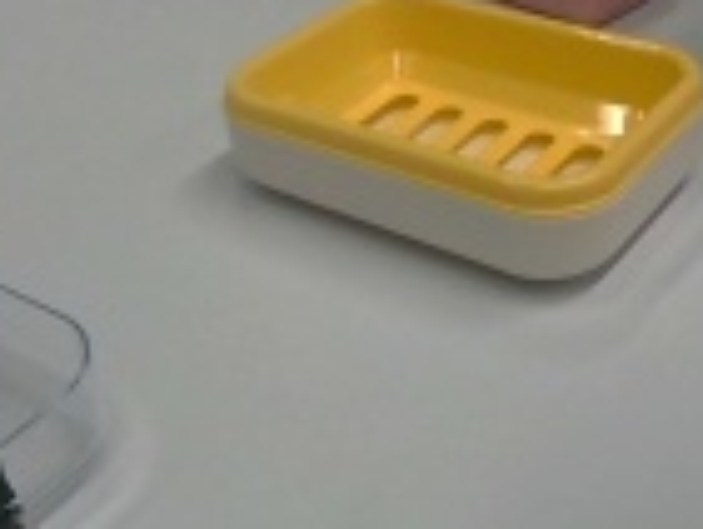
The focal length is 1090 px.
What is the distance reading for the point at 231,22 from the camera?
0.454 m

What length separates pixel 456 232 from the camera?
0.959ft

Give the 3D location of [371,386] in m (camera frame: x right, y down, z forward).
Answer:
(0.005, 0.030, 0.271)

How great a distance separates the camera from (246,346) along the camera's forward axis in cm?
28.8

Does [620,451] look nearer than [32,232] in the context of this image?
Yes

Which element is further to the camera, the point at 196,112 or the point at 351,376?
the point at 196,112

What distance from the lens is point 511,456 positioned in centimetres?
24.8

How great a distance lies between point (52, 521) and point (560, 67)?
0.203 metres

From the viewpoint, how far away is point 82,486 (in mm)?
254

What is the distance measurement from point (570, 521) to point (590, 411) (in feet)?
0.111

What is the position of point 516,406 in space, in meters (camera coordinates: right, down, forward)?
(0.040, 0.034, 0.260)

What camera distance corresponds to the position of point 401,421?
260mm

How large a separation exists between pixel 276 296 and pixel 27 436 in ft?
0.247

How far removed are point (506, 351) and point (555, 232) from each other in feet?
0.110

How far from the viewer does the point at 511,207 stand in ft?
0.913

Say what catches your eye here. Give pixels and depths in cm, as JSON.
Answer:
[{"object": "dish", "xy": [466, 122], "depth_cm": 35.1}]

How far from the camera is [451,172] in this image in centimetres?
28.5

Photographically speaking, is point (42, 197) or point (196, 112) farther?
point (196, 112)
